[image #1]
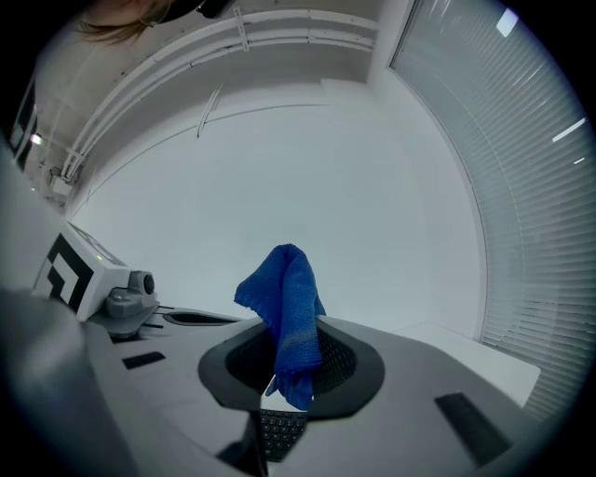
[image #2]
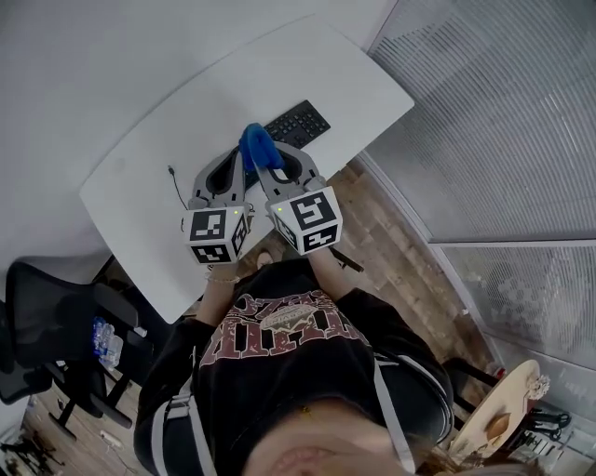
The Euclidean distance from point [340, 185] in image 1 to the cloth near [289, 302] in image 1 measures 26.0in.
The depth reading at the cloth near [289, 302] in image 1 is 3.7in.
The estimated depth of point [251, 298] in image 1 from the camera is 3.4in.
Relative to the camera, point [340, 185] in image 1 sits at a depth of 24.9in.
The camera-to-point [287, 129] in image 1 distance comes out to 27.0in.
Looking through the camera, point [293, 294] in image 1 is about 3.8in away.
